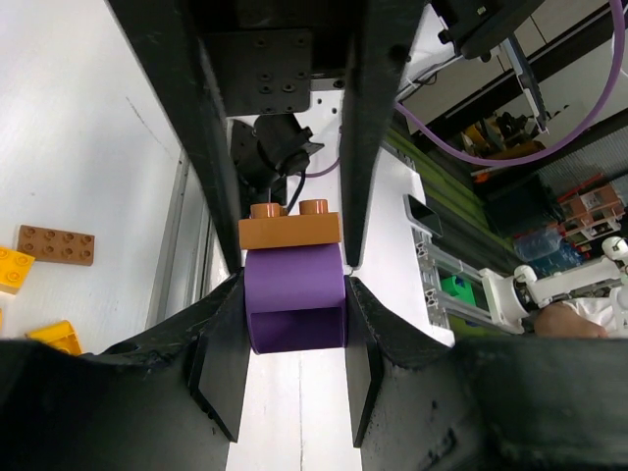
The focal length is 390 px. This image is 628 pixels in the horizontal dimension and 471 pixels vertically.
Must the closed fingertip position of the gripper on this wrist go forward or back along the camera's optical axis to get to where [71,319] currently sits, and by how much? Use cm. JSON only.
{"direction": "forward", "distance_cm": 21.2}

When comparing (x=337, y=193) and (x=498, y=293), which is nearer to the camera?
(x=337, y=193)

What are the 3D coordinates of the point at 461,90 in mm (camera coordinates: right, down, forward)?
(1274, -1279, 3302)

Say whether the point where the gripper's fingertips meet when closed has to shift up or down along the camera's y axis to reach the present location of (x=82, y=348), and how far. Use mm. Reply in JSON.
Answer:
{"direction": "down", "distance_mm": 86}

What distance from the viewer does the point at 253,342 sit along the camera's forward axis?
0.13m

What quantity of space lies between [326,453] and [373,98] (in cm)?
49.4

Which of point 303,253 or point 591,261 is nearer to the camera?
point 303,253

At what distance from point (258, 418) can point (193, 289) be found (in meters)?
0.17

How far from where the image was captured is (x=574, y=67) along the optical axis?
3138mm

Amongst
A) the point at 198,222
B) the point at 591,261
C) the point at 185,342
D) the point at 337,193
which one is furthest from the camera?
the point at 591,261

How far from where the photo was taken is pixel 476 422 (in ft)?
0.12

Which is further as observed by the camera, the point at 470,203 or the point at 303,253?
the point at 470,203

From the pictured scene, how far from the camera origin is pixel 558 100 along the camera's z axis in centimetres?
341.6

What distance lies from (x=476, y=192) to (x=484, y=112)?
1.15 meters

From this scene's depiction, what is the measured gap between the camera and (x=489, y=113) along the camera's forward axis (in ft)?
11.09

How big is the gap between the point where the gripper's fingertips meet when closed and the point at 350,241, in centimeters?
2.6

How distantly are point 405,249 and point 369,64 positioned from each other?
76.7 cm

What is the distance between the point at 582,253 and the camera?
437.2 cm

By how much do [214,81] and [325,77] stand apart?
0.181 feet

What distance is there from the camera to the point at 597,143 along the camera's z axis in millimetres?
3800

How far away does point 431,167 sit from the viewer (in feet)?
11.94

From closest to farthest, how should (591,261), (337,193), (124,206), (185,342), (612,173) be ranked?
1. (185,342)
2. (124,206)
3. (337,193)
4. (591,261)
5. (612,173)

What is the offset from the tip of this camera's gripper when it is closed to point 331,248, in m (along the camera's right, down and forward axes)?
(0.012, -0.013, -0.021)

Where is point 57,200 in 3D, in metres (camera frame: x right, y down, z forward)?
(-0.266, -0.040, 0.396)

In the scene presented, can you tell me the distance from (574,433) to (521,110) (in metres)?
4.96

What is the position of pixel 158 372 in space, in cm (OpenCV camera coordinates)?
(-2.4, 2.0, 5.9)

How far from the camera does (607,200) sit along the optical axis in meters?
4.05
